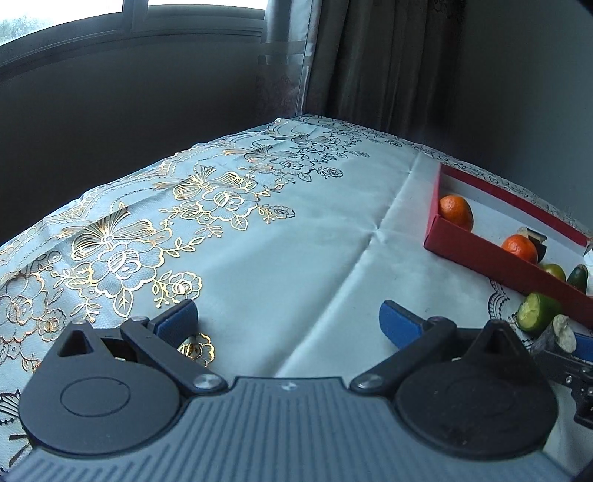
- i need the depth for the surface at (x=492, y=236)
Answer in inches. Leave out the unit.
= 10.3
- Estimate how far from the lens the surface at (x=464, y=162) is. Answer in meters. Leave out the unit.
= 0.513
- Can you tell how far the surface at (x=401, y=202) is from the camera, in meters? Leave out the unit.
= 0.296
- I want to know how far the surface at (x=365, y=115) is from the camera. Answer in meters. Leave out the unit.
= 0.762
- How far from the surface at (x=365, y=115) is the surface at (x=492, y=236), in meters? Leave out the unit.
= 0.619
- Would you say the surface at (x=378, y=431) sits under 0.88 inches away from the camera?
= no
